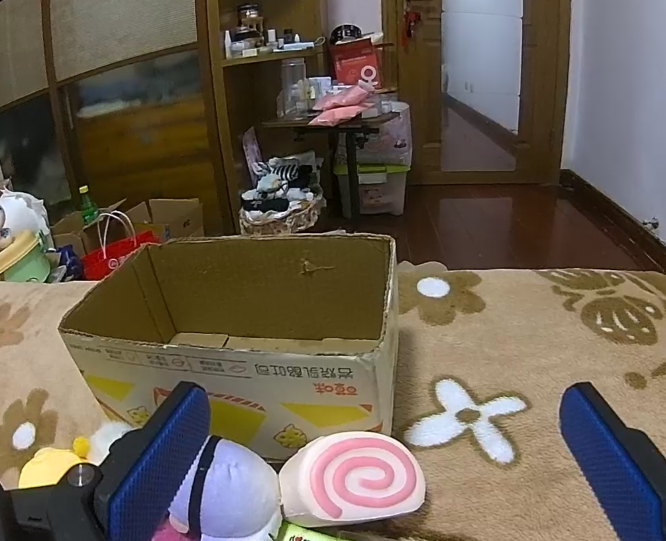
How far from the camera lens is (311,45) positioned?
4.244ft

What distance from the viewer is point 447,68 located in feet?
5.729

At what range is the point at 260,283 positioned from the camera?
0.376 meters

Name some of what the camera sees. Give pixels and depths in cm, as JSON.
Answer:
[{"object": "box", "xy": [247, 378], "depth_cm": 23.6}, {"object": "swirl roll", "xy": [355, 482], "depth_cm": 20.3}, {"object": "purple-haired doll", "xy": [231, 499], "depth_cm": 18.9}]

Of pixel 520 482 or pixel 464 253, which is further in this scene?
pixel 464 253

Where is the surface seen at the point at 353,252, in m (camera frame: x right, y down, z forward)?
(0.017, -0.015, 0.343)

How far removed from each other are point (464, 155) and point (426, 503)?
1970 mm

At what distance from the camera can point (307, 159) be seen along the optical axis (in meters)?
1.539

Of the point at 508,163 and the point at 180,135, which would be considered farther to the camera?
the point at 508,163

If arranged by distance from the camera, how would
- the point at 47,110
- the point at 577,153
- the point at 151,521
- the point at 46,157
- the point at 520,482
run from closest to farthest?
the point at 151,521 < the point at 520,482 < the point at 47,110 < the point at 46,157 < the point at 577,153

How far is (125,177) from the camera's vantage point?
1492 mm

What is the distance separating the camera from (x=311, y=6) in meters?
1.305

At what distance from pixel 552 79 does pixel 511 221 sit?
0.790 metres

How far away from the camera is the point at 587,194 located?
5.536ft

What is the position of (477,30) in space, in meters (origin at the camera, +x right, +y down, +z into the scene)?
(0.649, -1.137, 1.625)

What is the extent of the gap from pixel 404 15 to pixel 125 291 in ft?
5.735

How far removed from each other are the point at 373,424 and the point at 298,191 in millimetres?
1218

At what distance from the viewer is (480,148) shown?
76.13 inches
